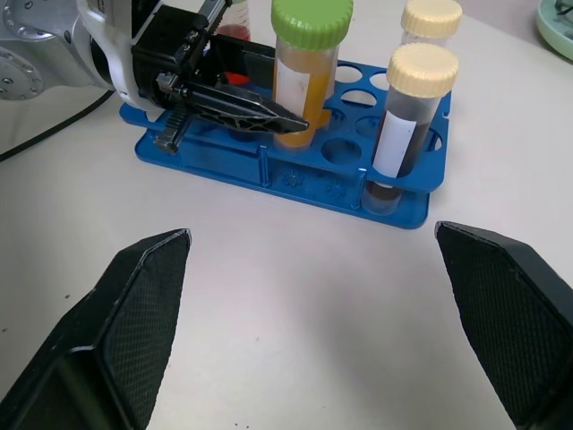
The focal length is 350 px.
Query: the depth at the blue rack at <296, 171>? Reply in plain English.
Result: I'd say 11.1 inches.
Query: camera to the spot at <176, 79> distance pls
Reply in plain English.
Result: Depth: 7.6 inches.
Query: Work out how far the blue rack at <296, 171> is from the spot at <283, 134>. Reply in plain English.
Result: I'd say 2.4 inches.
